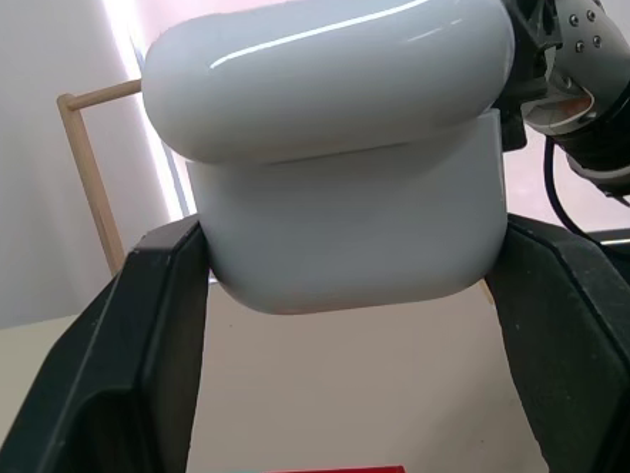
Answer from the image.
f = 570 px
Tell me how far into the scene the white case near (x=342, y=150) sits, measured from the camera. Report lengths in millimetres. 82mm.
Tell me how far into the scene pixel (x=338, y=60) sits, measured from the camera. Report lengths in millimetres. 70mm.
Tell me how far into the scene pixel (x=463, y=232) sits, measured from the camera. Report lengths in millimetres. 89mm.
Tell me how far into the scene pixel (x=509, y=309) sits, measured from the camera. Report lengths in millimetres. 92mm.
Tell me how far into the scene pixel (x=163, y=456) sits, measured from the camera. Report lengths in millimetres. 68mm.
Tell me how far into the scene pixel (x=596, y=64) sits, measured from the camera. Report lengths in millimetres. 260mm.
